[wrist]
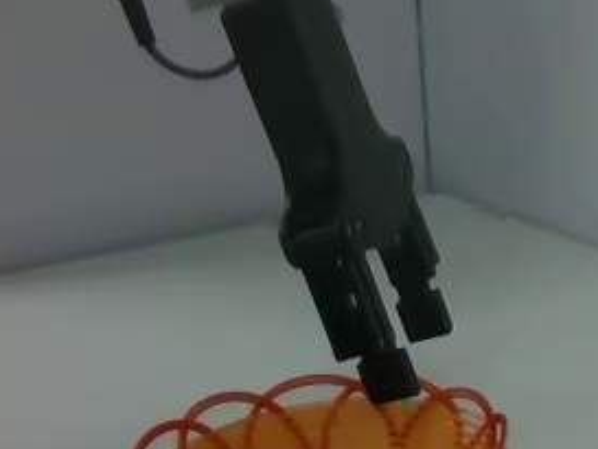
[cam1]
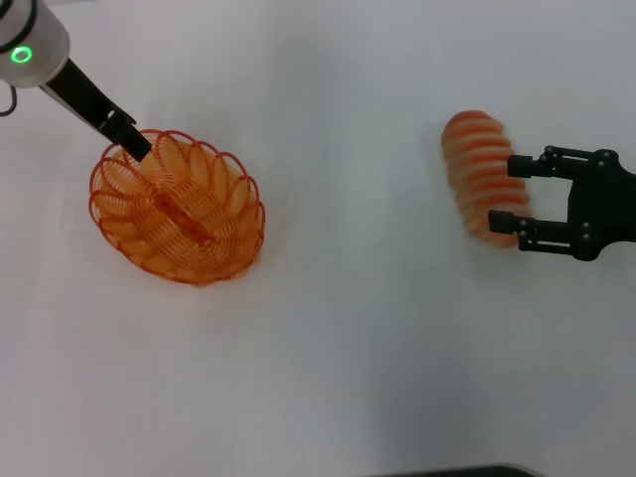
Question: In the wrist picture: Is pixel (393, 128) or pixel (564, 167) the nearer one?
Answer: Pixel (564, 167)

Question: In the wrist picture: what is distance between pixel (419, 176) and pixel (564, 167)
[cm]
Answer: About 18.8 cm

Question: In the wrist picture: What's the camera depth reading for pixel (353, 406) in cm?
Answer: About 47.2 cm

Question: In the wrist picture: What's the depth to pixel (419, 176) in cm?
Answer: About 100.1 cm

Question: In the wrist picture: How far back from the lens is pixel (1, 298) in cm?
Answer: About 83.9 cm

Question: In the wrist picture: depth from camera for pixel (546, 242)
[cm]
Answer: About 84.3 cm

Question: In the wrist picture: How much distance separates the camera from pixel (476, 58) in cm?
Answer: About 90.4 cm

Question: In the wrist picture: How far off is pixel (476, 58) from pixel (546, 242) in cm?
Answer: About 14.3 cm

